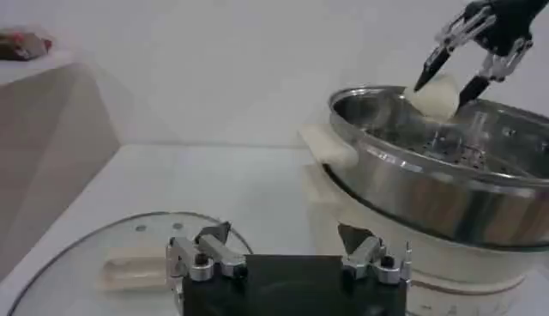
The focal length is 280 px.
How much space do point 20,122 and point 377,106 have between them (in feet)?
2.70

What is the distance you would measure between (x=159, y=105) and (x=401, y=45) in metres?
0.57

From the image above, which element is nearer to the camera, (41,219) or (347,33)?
(347,33)

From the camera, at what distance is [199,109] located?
26.98 inches

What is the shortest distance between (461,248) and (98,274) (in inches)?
15.82

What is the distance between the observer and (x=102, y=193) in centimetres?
54.0

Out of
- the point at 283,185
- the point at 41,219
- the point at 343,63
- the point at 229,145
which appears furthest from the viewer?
the point at 41,219

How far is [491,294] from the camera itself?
299 millimetres

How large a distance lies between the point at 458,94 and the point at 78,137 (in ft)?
2.69

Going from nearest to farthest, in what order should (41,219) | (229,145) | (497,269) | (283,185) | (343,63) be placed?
(497,269), (283,185), (343,63), (229,145), (41,219)

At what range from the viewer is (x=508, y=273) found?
280 mm

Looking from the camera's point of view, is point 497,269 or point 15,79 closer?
point 497,269

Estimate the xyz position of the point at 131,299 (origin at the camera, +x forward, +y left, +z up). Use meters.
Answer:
(0.352, 0.177, -0.177)

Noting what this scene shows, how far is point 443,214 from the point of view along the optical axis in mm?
249

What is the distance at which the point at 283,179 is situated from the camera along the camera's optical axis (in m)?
0.61

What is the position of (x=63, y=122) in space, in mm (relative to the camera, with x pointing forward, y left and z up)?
(695, 517, 89)

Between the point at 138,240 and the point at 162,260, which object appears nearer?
the point at 162,260

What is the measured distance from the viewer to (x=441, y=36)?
1.176 ft

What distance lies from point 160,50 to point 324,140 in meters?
0.48

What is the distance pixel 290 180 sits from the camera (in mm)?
606

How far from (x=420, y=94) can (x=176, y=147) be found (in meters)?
0.56

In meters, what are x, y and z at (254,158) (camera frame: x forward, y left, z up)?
(0.683, 0.044, 0.000)

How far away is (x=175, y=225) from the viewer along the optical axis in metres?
0.46
